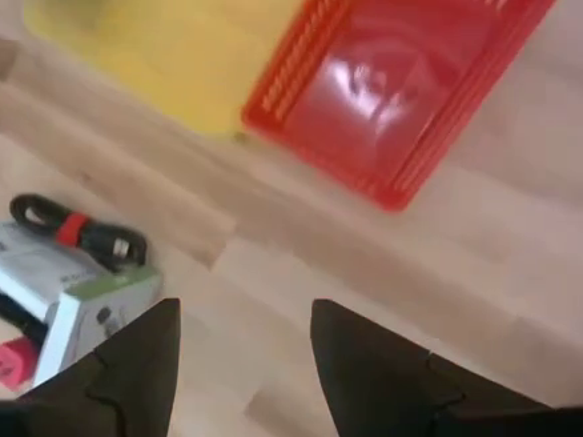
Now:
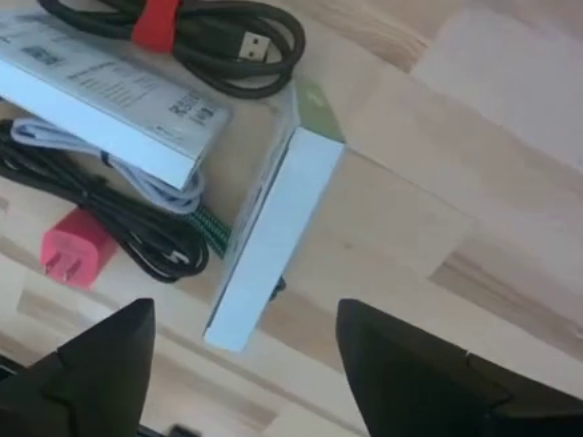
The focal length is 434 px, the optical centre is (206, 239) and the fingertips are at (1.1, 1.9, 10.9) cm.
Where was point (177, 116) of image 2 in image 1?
[60, 283]
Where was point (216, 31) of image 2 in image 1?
[100, 238]
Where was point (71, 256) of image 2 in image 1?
[8, 364]
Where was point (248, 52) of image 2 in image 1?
[118, 250]
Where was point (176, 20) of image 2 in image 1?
[79, 231]
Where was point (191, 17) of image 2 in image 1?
[88, 230]
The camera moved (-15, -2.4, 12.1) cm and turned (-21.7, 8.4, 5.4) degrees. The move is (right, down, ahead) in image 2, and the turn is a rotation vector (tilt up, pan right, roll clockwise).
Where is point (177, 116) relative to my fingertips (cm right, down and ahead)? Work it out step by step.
Same point in image 1: (60, 283)
Lens distortion: small
With the camera's turn undone = (60, 283) rotated by (21.7, -8.4, -5.4) degrees = (-24, 131)
Shift in x = -24 - 177 = -201 px
Pixels from centre = -24 - 206 = -230 px
Depth = (focal length * move right - pixels from centre * move ahead) / shift = (434 * (-15) - (-230) * 12.1) / (-201) = (-6510 - (-2783)) / (-201) = -3727 / (-201) = 18.5 cm
Right of the camera = (x - centre x) * depth / focal length = (177 - 206) * 18.5 / 434 = -1.2 cm
Down from the camera = (y - centre y) * depth / focal length = (116 - 239) * 18.5 / 434 = -5.2 cm
From the fingertips = (right, down, depth) - fingertips = (-1.2, -5.2, 18.5) - (1.1, 1.9, 10.9) = (-2.3, -7.1, 7.6) cm
Would closing now pinch that exact spot? no
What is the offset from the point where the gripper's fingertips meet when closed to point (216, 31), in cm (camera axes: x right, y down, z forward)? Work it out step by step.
Same point in image 1: (100, 238)
Lens distortion: small
With the camera's turn undone = (100, 238) rotated by (21.7, -8.4, -5.4) degrees = (10, 76)
Shift in x = 10 - 216 = -206 px
Pixels from centre = 10 - 206 = -196 px
Depth = (focal length * move right - pixels from centre * move ahead) / shift = (434 * (-15) - (-196) * 12.1) / (-206) = (-6510 - (-2371.6)) / (-206) = -4138.4 / (-206) = 20.1 cm
Right of the camera = (x - centre x) * depth / focal length = (216 - 206) * 20.1 / 434 = 0.5 cm
Down from the camera = (y - centre y) * depth / focal length = (31 - 239) * 20.1 / 434 = -9.6 cm
From the fingertips = (right, down, depth) - fingertips = (0.5, -9.6, 20.1) - (1.1, 1.9, 10.9) = (-0.6, -11.5, 9.2) cm
Would closing now pinch that exact spot? no
